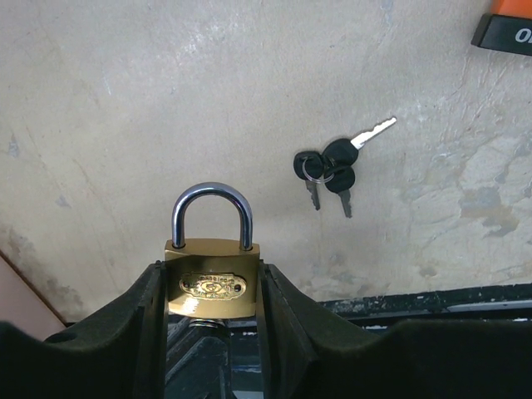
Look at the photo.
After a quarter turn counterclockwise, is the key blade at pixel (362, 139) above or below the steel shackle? Above.
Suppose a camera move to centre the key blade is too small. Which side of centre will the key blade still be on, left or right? Right.
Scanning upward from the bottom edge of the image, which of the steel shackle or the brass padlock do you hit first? The brass padlock.
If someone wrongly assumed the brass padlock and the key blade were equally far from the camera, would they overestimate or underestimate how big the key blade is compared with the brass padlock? Underestimate.
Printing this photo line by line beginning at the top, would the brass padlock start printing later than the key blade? Yes.
